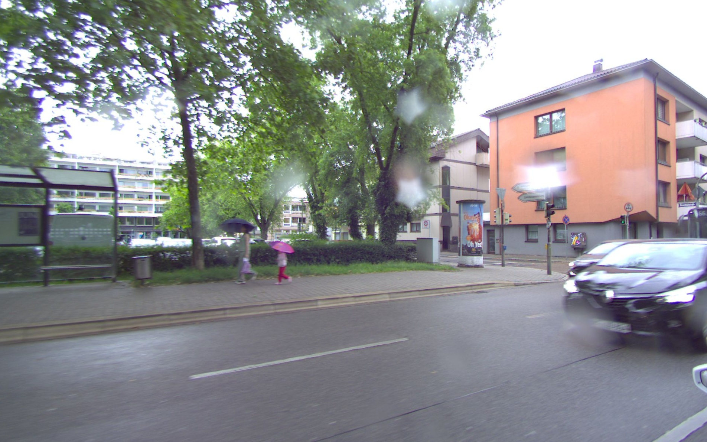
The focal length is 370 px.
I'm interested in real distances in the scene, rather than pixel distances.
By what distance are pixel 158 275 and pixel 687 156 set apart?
122ft

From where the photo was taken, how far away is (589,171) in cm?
2537

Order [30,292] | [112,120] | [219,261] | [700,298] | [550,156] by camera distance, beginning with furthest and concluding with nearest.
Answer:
1. [550,156]
2. [219,261]
3. [112,120]
4. [30,292]
5. [700,298]

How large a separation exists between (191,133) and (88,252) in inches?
216

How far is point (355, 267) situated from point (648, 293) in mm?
9151

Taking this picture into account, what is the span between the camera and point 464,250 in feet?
58.9

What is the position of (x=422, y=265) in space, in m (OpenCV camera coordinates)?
(2.71, 1.68, 14.43)

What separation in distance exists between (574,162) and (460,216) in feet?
45.1

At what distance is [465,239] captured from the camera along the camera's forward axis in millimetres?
18019

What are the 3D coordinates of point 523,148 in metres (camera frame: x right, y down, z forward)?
(13.69, -5.65, 29.45)

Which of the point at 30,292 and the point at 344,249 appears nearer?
the point at 30,292

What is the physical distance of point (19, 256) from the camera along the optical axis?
1104cm

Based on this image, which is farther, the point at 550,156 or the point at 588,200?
the point at 550,156

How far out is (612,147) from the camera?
79.3 ft

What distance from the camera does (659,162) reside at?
24.6 metres

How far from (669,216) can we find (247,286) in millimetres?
29747

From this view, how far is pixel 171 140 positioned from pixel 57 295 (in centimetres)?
692

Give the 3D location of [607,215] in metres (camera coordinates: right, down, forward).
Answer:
(17.01, -0.36, 24.34)

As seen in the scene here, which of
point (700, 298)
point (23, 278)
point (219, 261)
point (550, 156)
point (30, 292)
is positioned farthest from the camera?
point (550, 156)

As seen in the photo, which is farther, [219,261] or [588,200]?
[588,200]

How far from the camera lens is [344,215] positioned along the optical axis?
21.9 meters

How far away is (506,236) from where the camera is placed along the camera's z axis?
3079 cm

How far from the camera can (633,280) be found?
212 inches
